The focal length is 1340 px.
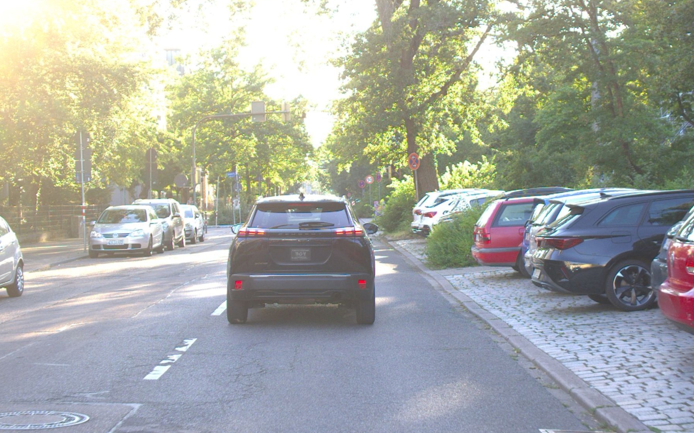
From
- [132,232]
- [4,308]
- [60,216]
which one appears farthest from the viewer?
[60,216]

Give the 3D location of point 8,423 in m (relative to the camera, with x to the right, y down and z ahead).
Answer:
(-2.22, 1.35, 8.75)

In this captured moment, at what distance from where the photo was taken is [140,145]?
55.5 metres

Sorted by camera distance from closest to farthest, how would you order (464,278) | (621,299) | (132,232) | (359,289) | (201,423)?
(201,423) → (359,289) → (621,299) → (464,278) → (132,232)

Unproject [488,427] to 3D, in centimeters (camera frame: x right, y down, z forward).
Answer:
(95, 141, 900)

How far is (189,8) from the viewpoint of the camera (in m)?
42.7

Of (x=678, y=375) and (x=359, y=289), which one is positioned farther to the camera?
(x=359, y=289)

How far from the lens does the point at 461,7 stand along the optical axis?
4235 centimetres

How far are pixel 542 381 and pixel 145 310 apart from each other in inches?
292

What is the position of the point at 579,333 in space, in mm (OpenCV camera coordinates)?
(2526, 1264, 14557)

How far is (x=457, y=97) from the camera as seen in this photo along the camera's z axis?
43.1m

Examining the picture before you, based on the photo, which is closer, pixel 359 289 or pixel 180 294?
pixel 359 289

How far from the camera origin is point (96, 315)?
16985 mm

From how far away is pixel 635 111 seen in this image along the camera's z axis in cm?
3446

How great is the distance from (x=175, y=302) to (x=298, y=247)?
453 cm

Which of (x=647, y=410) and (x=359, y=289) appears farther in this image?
(x=359, y=289)

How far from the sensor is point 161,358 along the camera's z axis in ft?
40.5

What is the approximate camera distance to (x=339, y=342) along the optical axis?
13.9 m

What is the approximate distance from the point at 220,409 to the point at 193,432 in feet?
2.71

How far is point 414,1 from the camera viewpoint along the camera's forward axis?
1848 inches

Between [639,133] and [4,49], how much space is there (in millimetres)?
20157

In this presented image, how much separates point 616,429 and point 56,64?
33485 millimetres

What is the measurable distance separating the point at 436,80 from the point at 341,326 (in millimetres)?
29890
